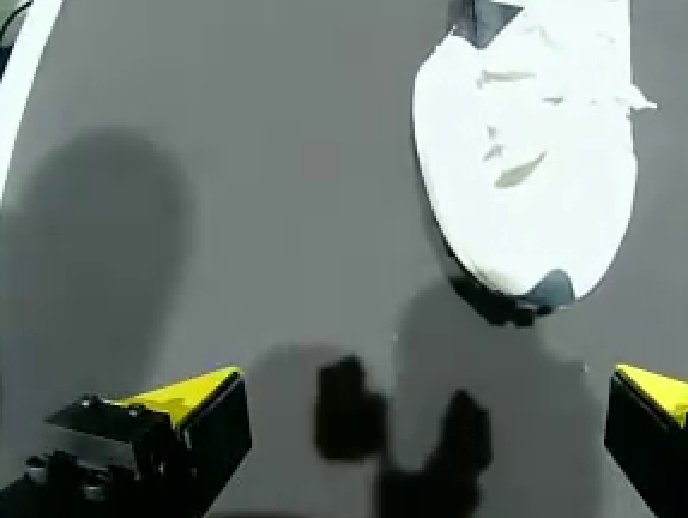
<question>How far away does the sneaker at <550, 75> sit from the point where this was shot?</question>
<answer>Its depth is about 20.2 cm.</answer>
<question>distance from camera to pixel <236, 320>?</question>
<answer>Somewhere near 25.6 cm.</answer>
<question>Checking: how far is pixel <15, 327> from my camera right now?</question>
<answer>I'd estimate 26.5 cm.</answer>
<question>Could you estimate how far pixel <300, 360> is from the camera?</question>
<answer>24.9 cm.</answer>
<question>Depth to pixel <298, 231>, please.</question>
<answer>The camera is 26.4 cm from pixel <298, 231>.</answer>
<question>Tell me which of pixel <17, 145> and pixel <641, 286> sits nearer to the lens.</question>
<answer>Should be pixel <641, 286>.</answer>
<question>Distance between the sneaker at <550, 75> and pixel <300, 360> please</question>
<answer>18.0 cm or so.</answer>
